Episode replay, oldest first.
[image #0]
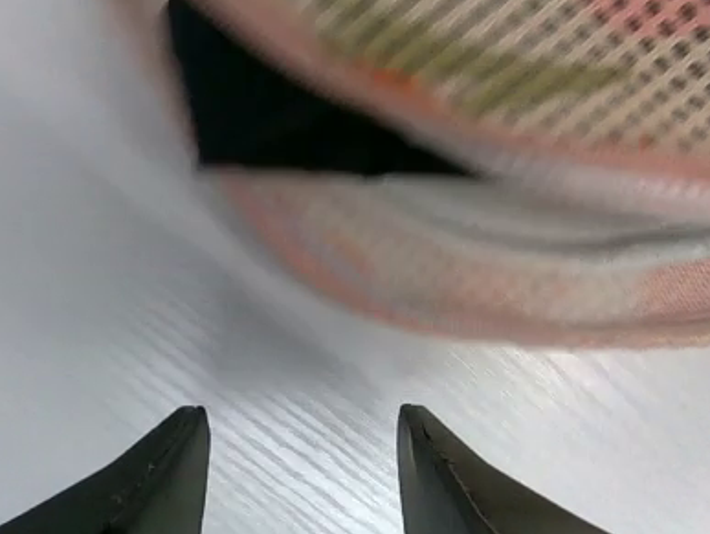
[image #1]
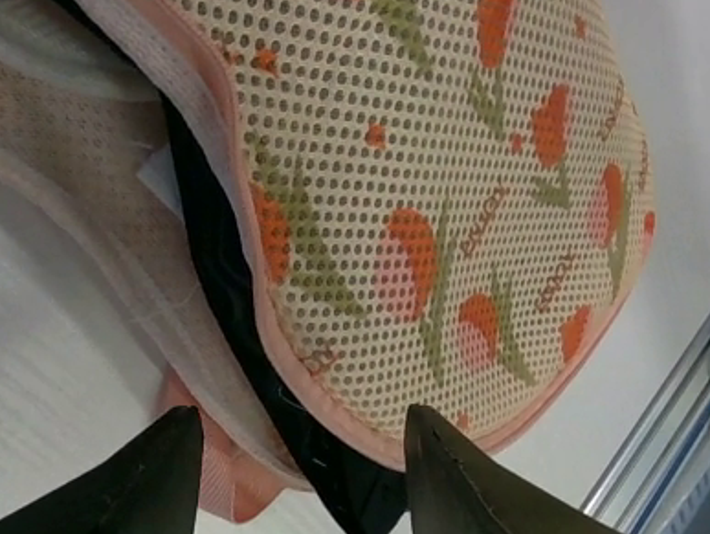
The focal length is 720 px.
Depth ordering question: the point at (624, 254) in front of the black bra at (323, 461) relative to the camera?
nope

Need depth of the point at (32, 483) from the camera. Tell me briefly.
It's 17.1 centimetres away.

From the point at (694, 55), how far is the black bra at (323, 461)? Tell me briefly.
The distance is about 27.4 centimetres.

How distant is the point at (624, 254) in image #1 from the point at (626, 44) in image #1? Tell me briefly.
The distance is about 10.5 centimetres.

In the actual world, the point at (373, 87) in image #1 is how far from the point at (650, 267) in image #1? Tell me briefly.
About 26.0 centimetres.

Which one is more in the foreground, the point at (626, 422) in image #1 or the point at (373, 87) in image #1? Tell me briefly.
The point at (373, 87) in image #1.

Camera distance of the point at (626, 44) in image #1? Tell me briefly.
Close to 31.6 centimetres.

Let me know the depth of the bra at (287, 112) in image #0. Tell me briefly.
13.7 centimetres.

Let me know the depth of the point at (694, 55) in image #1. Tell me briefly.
About 35.6 centimetres.

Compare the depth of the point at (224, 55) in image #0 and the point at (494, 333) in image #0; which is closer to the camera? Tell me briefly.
Pretty sure it's the point at (224, 55) in image #0.

